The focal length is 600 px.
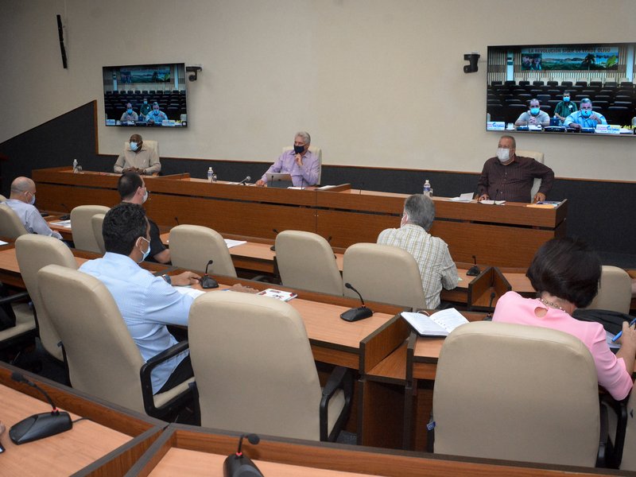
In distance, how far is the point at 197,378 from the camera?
230 cm

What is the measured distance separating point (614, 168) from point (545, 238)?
2478 mm

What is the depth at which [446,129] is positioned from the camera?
769cm

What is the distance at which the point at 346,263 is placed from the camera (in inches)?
130

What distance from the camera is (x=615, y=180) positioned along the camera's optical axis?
686 centimetres

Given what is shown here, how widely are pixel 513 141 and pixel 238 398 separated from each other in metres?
4.74

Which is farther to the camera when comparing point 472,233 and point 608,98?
point 608,98

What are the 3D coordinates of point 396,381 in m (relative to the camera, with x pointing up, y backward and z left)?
(-0.58, -2.41, -0.32)

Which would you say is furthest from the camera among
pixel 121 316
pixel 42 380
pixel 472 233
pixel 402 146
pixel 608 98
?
pixel 402 146

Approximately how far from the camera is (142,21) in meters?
9.80

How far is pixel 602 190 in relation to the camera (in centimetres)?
694

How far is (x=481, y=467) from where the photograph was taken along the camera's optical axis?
138 centimetres

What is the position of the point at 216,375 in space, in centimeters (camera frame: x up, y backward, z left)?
(-51, -223, 38)

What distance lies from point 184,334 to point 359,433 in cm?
125

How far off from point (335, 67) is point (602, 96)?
342cm

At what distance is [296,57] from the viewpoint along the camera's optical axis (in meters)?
8.55

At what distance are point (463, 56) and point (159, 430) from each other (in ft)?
22.5

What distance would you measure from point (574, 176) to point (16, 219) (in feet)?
19.4

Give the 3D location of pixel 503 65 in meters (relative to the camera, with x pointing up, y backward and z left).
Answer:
(2.06, -7.14, -2.21)

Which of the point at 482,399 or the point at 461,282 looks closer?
the point at 482,399

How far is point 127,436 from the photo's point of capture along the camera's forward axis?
170 cm

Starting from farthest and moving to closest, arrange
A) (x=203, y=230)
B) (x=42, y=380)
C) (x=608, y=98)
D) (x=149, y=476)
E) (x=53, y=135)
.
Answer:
(x=53, y=135) → (x=608, y=98) → (x=203, y=230) → (x=42, y=380) → (x=149, y=476)
